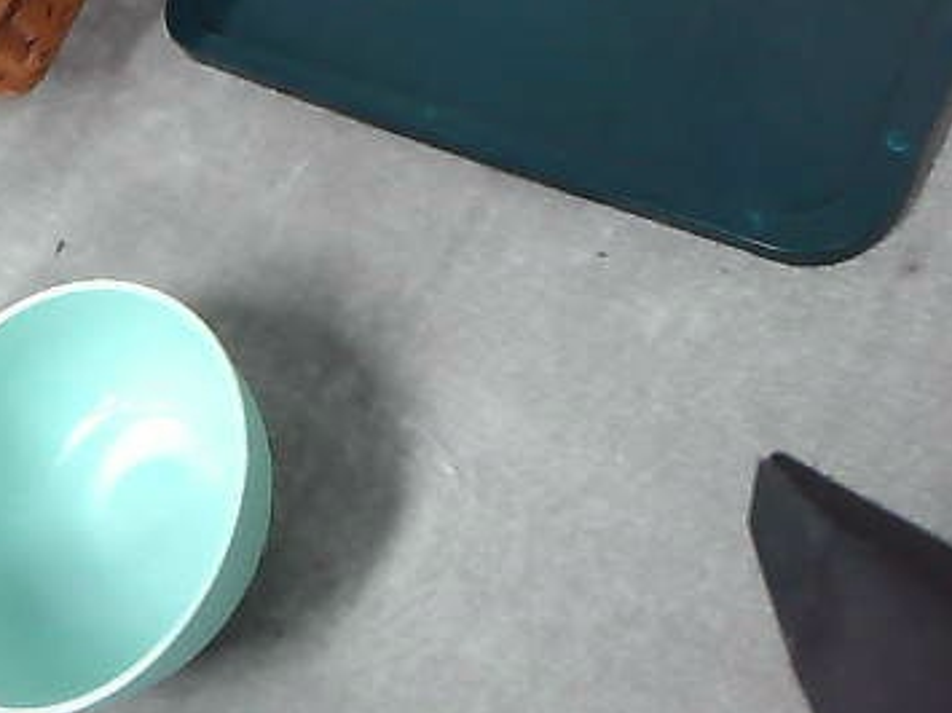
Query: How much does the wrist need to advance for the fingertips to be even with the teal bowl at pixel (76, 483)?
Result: 223 mm
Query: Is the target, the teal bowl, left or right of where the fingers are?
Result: Left
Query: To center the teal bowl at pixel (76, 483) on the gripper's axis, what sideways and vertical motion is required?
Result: 74 mm left, 150 mm down
